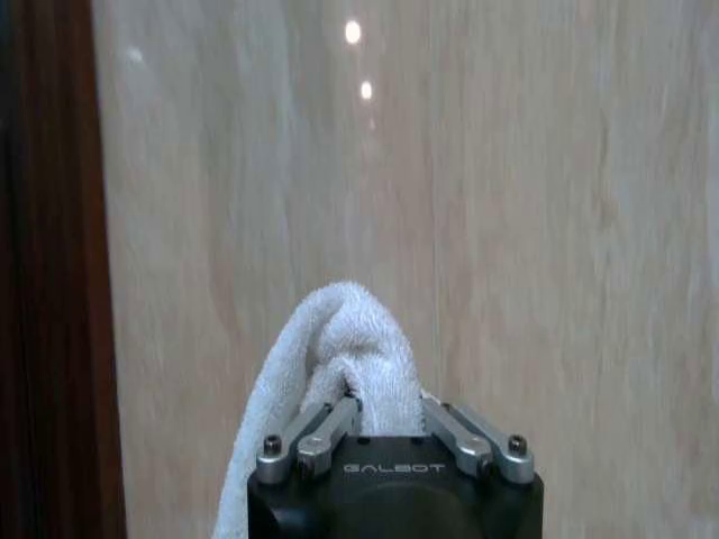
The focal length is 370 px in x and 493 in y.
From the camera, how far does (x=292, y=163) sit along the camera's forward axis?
28.3 cm

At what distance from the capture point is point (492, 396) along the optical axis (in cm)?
28.8

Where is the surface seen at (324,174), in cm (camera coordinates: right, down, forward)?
(-3.2, -5.7, 28.3)

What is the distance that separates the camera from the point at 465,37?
10.98 inches

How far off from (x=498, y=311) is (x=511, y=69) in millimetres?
140

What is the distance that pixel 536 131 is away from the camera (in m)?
0.281

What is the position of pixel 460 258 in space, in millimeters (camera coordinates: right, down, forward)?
(73, -8, 284)

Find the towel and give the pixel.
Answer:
(328, 371)

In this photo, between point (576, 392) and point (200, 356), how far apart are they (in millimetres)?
297

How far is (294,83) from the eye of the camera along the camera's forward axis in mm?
281

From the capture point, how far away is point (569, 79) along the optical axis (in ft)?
0.916

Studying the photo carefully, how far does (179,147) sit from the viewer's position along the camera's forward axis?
0.928ft

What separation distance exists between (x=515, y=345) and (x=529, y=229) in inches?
2.70

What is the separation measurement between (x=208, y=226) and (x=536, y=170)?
0.256 metres

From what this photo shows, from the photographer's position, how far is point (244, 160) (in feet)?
0.929
